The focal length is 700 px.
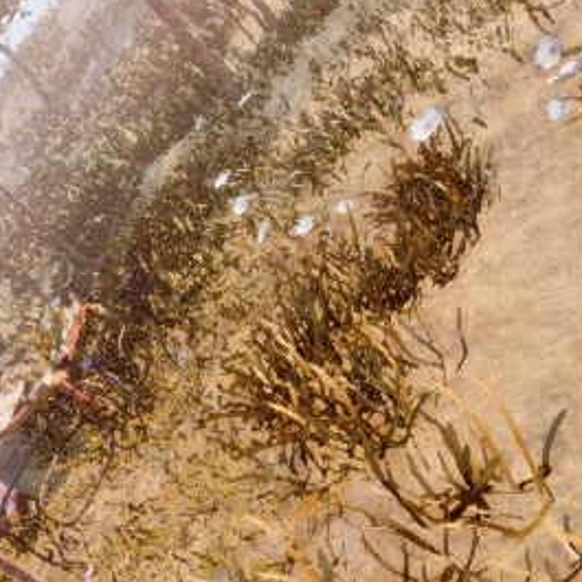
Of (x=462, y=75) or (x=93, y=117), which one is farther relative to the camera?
(x=93, y=117)

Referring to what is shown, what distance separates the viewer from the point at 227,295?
23.9ft

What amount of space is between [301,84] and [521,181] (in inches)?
238

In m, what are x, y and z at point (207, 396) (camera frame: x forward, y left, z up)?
(5.59, 0.69, -0.88)

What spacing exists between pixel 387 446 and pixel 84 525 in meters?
3.45

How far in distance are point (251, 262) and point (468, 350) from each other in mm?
3759

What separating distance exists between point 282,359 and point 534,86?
2.64 m

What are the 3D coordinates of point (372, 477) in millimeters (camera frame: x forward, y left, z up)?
(3256, -378, -897)

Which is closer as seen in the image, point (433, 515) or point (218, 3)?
point (433, 515)

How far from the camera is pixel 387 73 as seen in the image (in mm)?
6898

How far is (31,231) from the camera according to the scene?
3158 cm

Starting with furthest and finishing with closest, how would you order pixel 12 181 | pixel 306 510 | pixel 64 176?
pixel 12 181, pixel 64 176, pixel 306 510

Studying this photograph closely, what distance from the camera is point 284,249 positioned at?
677 cm

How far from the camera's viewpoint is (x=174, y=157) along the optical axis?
17.1 m

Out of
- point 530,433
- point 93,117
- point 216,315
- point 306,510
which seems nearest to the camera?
point 530,433

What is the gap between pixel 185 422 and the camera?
556 centimetres

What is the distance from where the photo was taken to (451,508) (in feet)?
9.01

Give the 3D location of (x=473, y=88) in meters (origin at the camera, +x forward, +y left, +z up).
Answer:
(5.81, -1.40, 1.53)

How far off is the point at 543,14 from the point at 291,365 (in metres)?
3.13

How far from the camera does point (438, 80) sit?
19.8ft

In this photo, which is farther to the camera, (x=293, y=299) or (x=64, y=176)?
(x=64, y=176)

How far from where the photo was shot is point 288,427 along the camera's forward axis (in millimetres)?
4065

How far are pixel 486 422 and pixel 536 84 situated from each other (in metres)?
3.14
